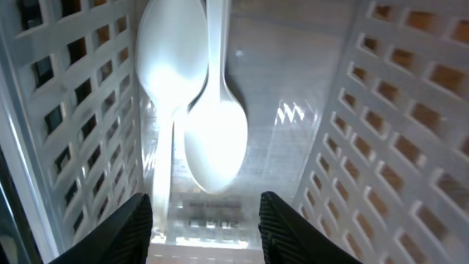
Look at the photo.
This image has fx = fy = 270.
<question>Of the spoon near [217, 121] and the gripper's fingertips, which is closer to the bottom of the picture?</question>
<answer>The gripper's fingertips</answer>
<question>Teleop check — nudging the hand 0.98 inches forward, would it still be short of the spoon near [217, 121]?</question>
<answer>Yes</answer>
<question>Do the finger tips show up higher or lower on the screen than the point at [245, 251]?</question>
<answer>Higher</answer>
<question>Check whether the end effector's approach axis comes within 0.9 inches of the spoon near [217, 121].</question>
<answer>Yes</answer>
